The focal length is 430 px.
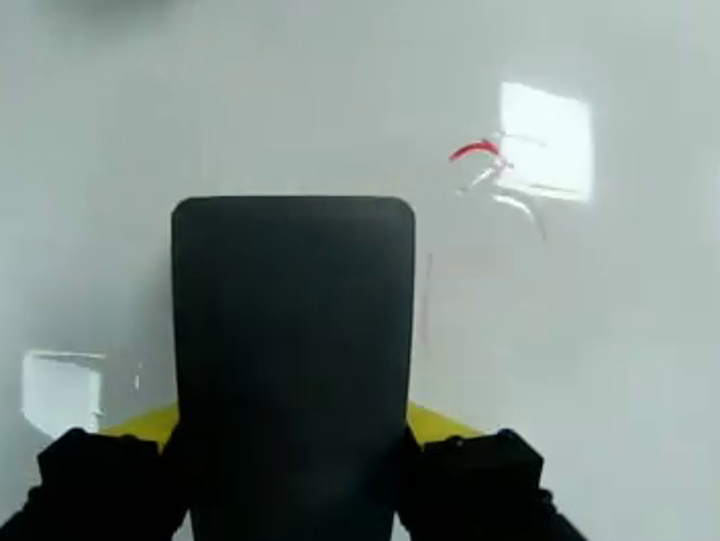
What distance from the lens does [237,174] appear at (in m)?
0.131

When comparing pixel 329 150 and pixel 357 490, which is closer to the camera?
pixel 357 490

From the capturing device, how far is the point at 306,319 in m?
0.083

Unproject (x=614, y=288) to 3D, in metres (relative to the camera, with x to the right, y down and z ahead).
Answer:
(0.093, 0.008, 0.136)

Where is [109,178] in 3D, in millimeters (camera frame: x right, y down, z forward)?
(-87, -32, 129)

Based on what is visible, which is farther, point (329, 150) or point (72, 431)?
point (329, 150)

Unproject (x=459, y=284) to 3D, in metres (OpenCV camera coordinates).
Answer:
(0.032, 0.005, 0.134)

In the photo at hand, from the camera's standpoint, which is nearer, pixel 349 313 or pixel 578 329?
pixel 349 313

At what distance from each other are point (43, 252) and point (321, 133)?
0.364 feet

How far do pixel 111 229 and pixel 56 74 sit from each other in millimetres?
74

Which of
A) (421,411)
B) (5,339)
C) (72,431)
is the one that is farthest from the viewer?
(5,339)

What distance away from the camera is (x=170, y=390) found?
0.130 meters

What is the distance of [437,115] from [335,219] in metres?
0.072

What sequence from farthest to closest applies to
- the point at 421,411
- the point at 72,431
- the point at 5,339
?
the point at 5,339 > the point at 421,411 > the point at 72,431

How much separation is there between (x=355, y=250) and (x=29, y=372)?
14.0 cm

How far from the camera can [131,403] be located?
129 mm

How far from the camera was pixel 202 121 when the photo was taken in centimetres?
13.0

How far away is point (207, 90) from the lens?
0.130 meters

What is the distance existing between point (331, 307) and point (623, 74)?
0.151 meters

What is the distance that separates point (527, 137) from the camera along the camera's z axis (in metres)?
0.135

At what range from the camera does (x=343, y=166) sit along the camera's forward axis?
0.132 metres

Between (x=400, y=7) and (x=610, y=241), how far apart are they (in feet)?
0.366

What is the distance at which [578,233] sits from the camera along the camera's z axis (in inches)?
5.34
